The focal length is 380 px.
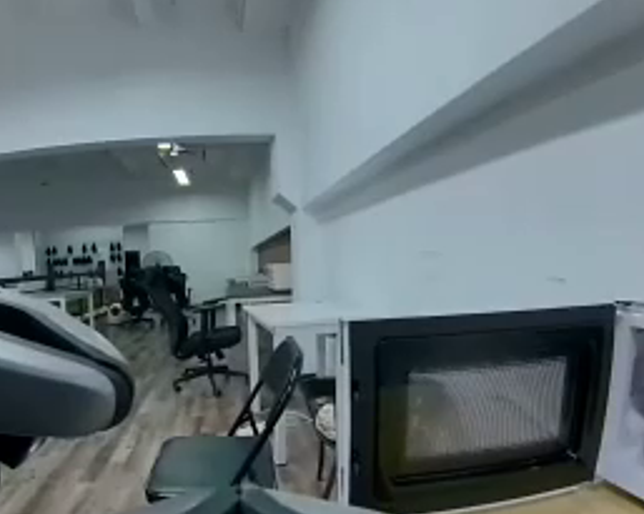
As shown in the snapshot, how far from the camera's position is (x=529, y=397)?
43.5 cm

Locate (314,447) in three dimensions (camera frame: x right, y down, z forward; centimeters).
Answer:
(-1.3, 108.7, 201.3)

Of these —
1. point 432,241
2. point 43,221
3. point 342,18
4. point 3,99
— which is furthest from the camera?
point 43,221

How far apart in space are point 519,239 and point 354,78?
1.26 meters

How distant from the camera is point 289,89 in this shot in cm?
336.3

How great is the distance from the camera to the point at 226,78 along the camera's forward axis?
322.6cm

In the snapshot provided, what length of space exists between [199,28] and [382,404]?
148.96 inches

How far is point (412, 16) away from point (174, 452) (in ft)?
5.71

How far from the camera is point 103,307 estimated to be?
13.381ft

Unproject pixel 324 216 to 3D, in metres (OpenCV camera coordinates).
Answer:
(0.024, -0.332, 3.165)

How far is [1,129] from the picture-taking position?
8.833 ft

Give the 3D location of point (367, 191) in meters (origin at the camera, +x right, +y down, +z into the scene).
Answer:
(0.267, -0.382, 2.261)

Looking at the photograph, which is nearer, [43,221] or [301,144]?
[301,144]

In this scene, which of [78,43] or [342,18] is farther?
[78,43]

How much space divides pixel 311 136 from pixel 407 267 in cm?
150.4

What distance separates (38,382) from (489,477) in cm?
48.8

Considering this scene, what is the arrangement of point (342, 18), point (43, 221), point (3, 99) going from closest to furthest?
point (342, 18) < point (3, 99) < point (43, 221)

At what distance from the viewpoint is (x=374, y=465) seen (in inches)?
15.30

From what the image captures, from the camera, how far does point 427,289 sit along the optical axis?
5.291 feet

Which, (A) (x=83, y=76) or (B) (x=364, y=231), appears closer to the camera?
(B) (x=364, y=231)

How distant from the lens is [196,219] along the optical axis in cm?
449.6

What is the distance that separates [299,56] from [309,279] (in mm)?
1889

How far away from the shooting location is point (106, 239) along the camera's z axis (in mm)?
4135
